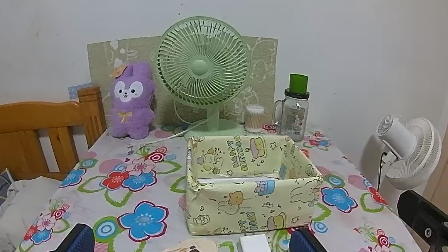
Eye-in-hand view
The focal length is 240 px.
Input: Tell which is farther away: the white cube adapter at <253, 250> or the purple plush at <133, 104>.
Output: purple plush
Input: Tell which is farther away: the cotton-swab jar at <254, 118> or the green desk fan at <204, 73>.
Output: cotton-swab jar
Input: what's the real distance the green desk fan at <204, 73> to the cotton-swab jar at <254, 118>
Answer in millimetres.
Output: 257
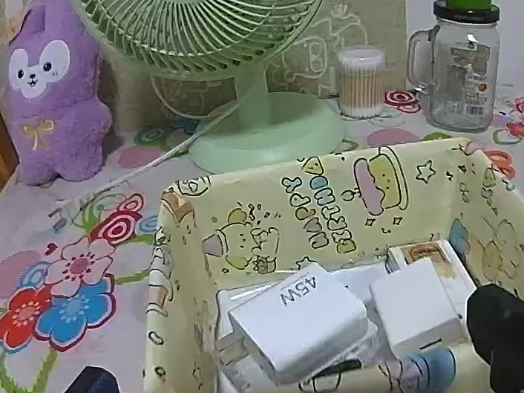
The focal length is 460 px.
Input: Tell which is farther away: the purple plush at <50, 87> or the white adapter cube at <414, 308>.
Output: purple plush
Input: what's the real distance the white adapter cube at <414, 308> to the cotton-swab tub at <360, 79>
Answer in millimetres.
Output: 343
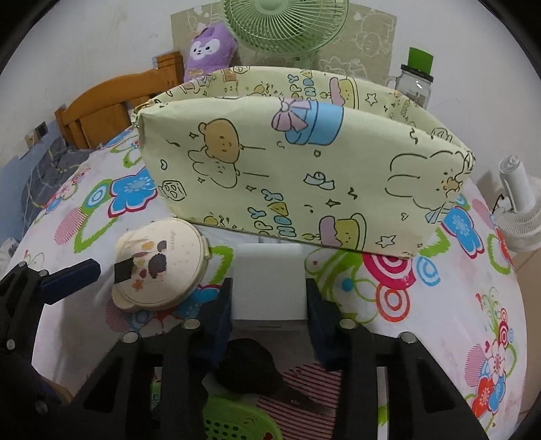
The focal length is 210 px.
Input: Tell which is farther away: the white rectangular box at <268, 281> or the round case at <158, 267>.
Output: round case
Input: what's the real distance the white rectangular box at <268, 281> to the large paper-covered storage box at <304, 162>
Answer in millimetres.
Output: 61
